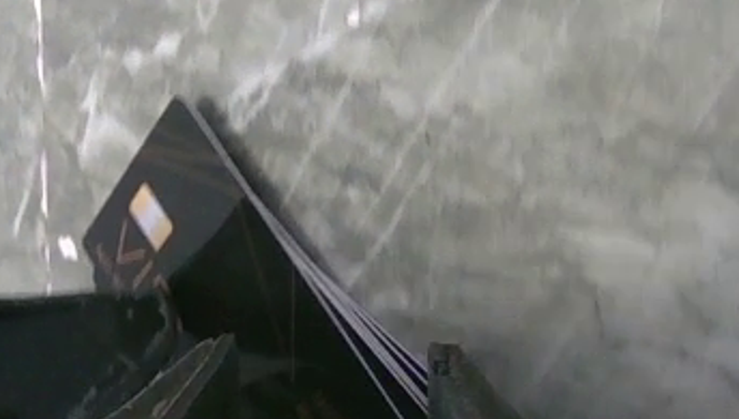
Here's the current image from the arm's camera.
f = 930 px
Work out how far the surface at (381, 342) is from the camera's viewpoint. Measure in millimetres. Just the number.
159

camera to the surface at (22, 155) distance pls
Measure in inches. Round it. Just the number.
9

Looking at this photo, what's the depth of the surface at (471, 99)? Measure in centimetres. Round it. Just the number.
14

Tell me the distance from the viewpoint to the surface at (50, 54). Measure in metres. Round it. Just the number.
0.20

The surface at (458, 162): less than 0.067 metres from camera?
nope

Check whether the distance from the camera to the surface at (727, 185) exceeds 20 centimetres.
nope

